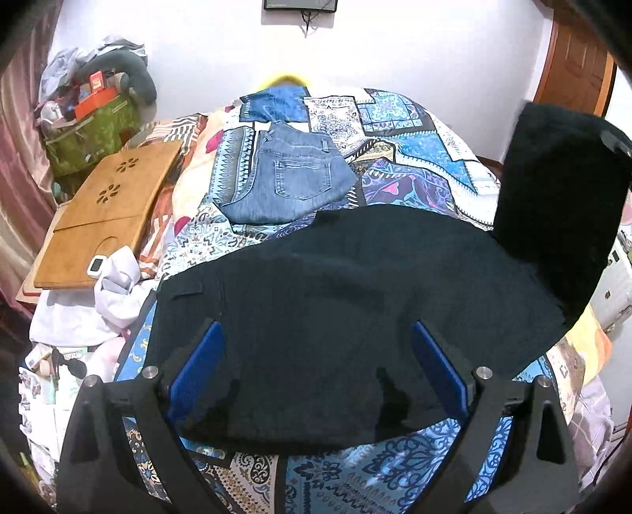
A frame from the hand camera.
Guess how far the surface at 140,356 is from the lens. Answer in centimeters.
22.1 cm.

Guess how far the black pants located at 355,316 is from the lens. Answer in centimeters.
19.4 cm.

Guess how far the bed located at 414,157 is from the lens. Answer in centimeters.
44.3 cm.

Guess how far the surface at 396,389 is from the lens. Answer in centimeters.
14.4 cm.

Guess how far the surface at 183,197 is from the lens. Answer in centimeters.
39.2 cm.

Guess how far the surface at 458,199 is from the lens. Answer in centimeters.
42.6 cm.

